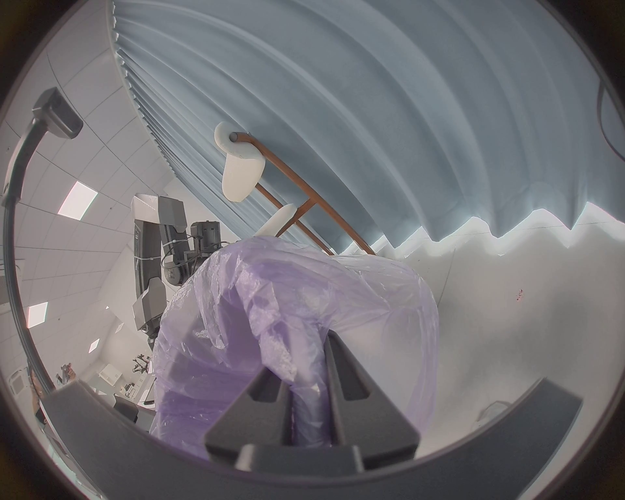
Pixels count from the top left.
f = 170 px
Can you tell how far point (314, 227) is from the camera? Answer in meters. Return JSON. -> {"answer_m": 0.951}
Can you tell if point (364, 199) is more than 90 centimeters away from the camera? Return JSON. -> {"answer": false}
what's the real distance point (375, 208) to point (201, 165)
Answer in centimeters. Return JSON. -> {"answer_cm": 175.7}
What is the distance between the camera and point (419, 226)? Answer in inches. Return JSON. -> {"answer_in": 24.1}
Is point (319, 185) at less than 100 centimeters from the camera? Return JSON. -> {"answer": true}
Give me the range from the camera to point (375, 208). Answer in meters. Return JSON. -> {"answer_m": 0.605}
